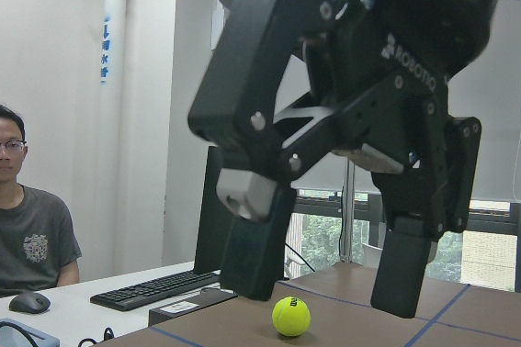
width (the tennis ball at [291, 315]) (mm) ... 67
